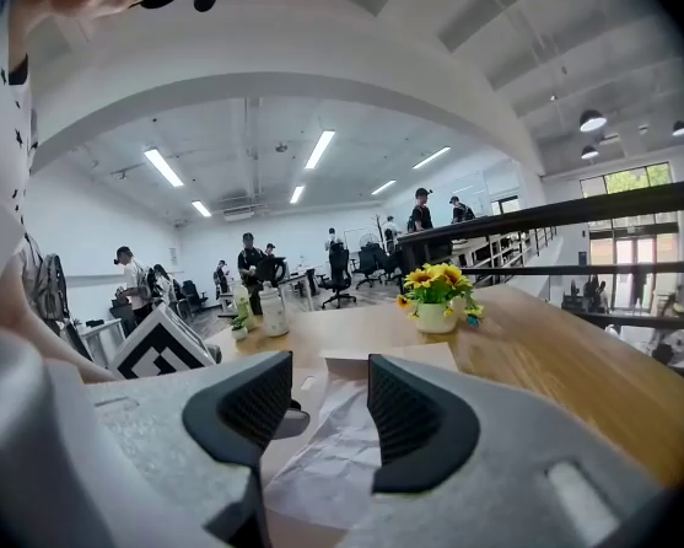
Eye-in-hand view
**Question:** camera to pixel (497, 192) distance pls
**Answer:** 383.5 cm

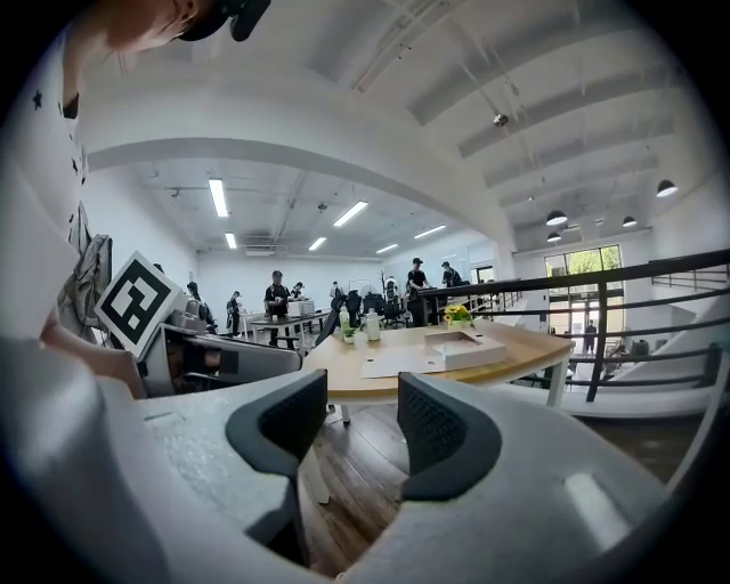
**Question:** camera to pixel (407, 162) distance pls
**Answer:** 175.7 cm

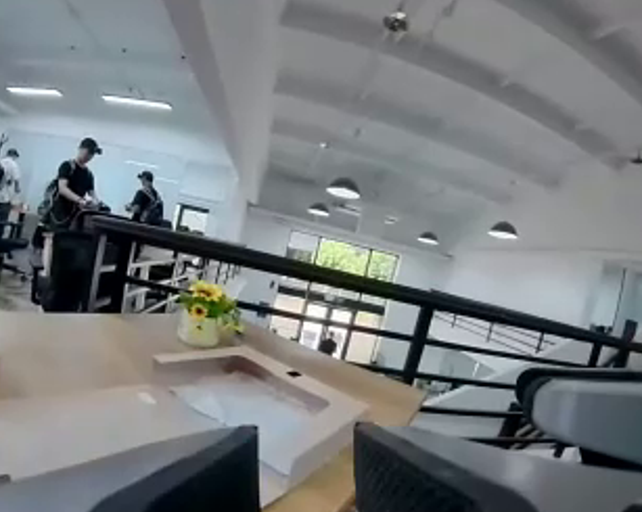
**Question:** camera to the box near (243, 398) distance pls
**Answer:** 52.7 cm

